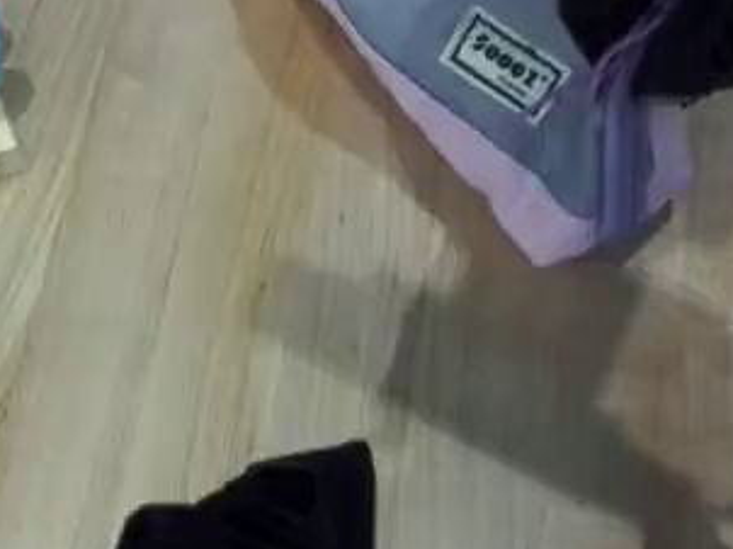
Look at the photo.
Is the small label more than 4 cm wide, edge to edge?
No.
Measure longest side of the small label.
In the real world, the longest dimension of the small label is about 3.9 cm.
